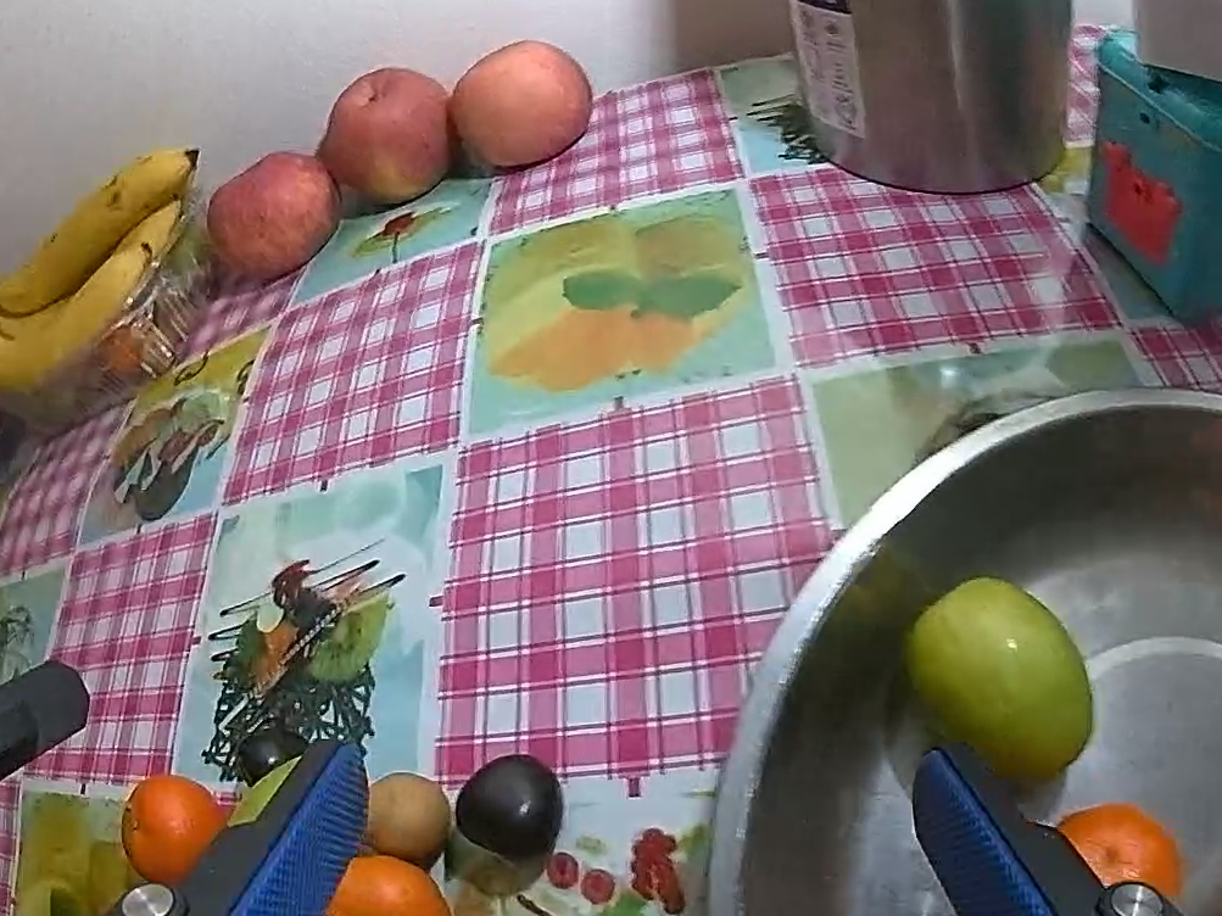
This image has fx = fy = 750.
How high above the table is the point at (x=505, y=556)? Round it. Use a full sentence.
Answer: The point at (x=505, y=556) is 0 centimetres above the table.
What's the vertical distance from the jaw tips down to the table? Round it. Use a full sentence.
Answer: The fingertips are 7 centimetres off the table.
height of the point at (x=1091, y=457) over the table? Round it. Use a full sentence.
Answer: The point at (x=1091, y=457) is 2 centimetres above the table.
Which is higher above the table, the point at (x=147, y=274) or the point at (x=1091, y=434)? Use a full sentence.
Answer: Of the point at (x=147, y=274) and the point at (x=1091, y=434), the point at (x=147, y=274) is higher.
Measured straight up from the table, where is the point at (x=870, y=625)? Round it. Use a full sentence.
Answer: Measured up from the table, the point at (x=870, y=625) is at 2 centimetres.
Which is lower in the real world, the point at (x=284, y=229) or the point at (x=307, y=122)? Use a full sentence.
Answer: Of the point at (x=284, y=229) and the point at (x=307, y=122), the point at (x=284, y=229) is lower.
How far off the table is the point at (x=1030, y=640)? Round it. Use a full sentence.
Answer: Measured up from the table, the point at (x=1030, y=640) is at 4 centimetres.
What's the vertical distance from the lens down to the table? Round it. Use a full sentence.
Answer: The lens's height over the table is 19 centimetres.
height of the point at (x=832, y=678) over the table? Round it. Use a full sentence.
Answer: Relative to the table, the height of the point at (x=832, y=678) is 2 centimetres.
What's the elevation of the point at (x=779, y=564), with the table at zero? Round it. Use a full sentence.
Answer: Relative to the table, the height of the point at (x=779, y=564) is 0 centimetres.
